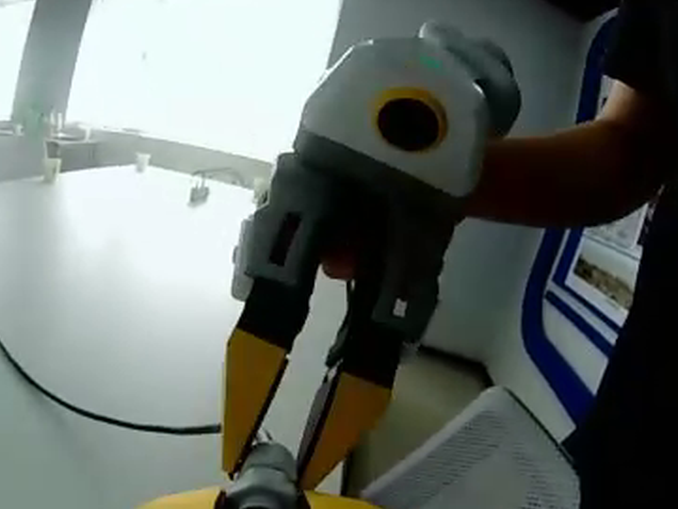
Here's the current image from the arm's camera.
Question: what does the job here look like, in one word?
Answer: gripping

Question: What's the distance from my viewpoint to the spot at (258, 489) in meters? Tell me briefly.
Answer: 0.10 m from the camera.

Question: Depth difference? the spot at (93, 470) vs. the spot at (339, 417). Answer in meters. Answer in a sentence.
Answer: The spot at (93, 470) is farther by 0.11 m.

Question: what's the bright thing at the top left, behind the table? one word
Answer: window

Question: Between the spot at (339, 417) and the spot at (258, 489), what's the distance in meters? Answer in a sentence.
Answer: I'd say 0.04 m.

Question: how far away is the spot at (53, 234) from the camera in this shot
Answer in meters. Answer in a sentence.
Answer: Its depth is about 0.69 m.

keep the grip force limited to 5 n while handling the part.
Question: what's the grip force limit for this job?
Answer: 5 n

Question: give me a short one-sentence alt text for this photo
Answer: a person holds a grey gripper device with yellow-tipped jaws beside a white table in a bright room.

